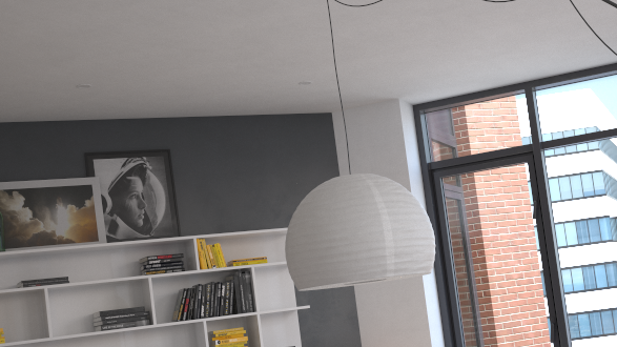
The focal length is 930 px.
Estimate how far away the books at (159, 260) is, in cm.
674.9
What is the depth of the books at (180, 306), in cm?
675.0
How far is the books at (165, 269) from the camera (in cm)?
674.9
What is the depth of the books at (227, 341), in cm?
691.3
